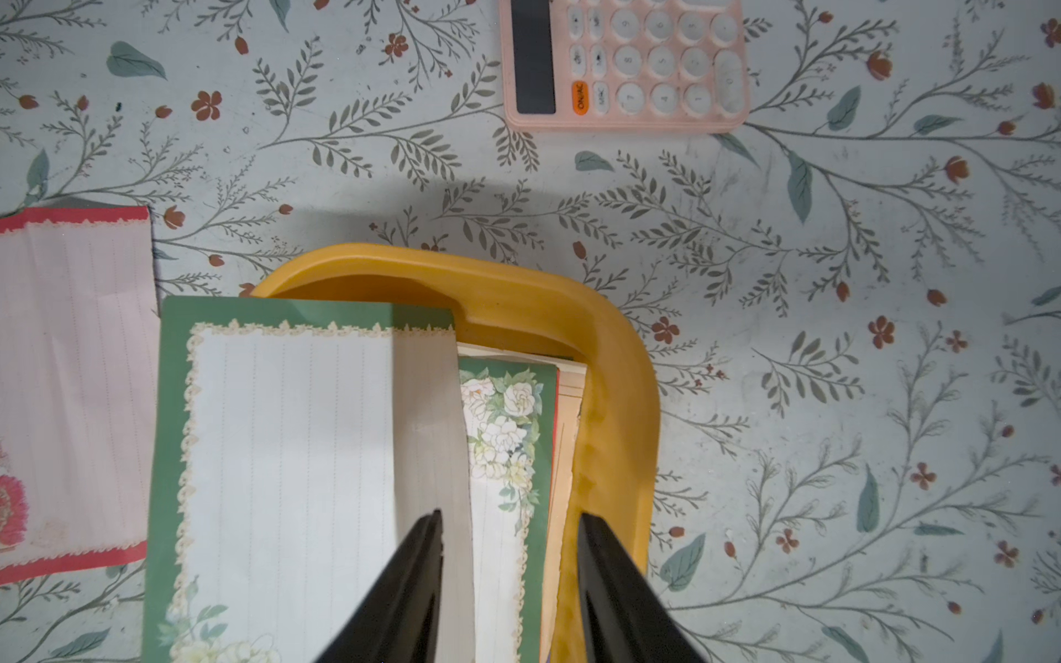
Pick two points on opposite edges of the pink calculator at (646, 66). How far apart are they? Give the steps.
True size ~ 13.9 cm
Endpoints: (503, 66), (746, 66)
Size in the image = 746 - 503 = 243 px
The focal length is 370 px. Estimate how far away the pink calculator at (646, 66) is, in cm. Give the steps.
Distance from the camera = focal length * true size / size in the image = 370 * 13.9 / 243 = 21.2 cm
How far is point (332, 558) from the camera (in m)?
0.13
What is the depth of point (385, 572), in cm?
6.8
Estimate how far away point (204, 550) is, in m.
0.13
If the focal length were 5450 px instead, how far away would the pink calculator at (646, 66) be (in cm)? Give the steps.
Distance from the camera = focal length * true size / size in the image = 5450 * 13.9 / 243 = 311.7 cm
